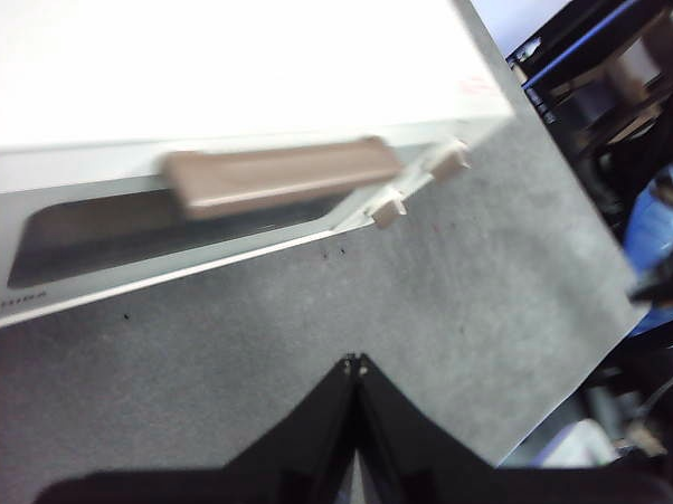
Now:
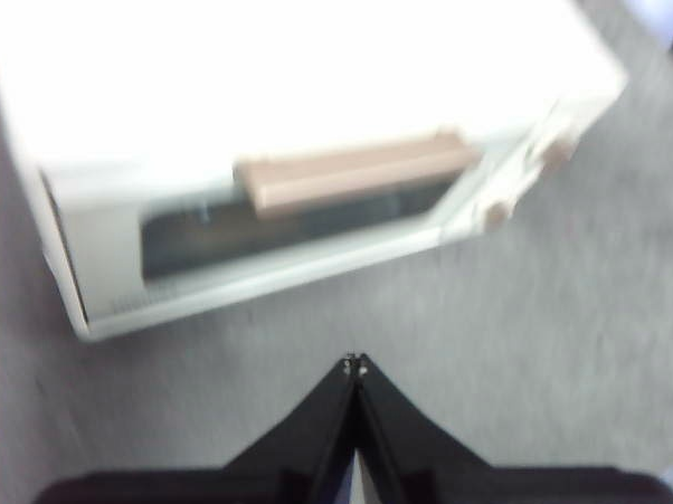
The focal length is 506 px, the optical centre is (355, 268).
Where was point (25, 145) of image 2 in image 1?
out of view
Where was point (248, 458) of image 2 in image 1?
on the gripper
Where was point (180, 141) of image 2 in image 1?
[97, 121]
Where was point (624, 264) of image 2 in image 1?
[480, 260]
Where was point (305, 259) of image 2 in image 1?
[201, 252]
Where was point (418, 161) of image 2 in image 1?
[347, 163]
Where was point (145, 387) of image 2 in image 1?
[1, 398]
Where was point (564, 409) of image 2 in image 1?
[435, 394]
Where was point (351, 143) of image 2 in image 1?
[283, 138]
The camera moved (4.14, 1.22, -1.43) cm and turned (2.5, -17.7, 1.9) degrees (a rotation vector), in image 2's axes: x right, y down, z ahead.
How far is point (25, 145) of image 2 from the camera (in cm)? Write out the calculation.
In image 1: out of view, so can't triangulate
Estimated depth ≈ 19.7 cm
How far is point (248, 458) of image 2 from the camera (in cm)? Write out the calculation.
In image 1: it moves with the camera, so can't triangulate
Estimated depth ≈ 8.2 cm
